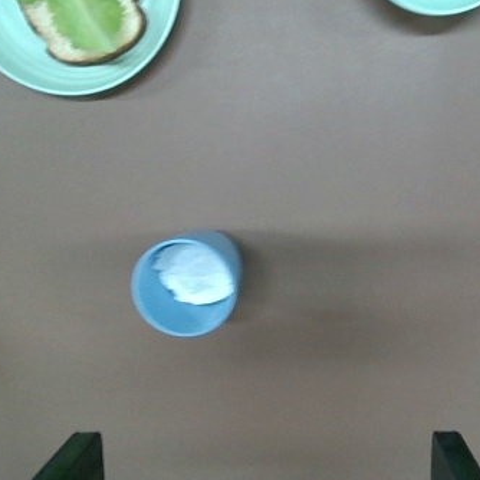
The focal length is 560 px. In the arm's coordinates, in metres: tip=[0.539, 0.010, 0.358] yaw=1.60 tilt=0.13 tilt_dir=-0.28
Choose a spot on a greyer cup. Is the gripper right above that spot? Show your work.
Greyer cup: pixel (186, 285)
Going straight down, the gripper lands at: (309, 217)
Error right in the image ≈ -0.108 m
Error up in the image ≈ -0.051 m
Image right, in the arm's axes = (cos(yaw), sin(yaw)) = (cos(1.60), sin(1.60)) = (-0.029, 1.000)
Image up, in the arm's axes = (-sin(yaw), cos(yaw)) = (-1.000, -0.029)
Move = error right × image right + error up × image up = -0.108 × (-0.029, 1.000) + (-0.051) × (-1.000, -0.029) = (0.054, -0.107) m
Target = tip + move = (0.539, 0.010) + (0.054, -0.107) = (0.593, -0.097) m
Length of the move = √(0.054² + (-0.107)²) = 0.120 m
Lined up (within 0.02 m)? 0.120 ≥ 0.02, so no
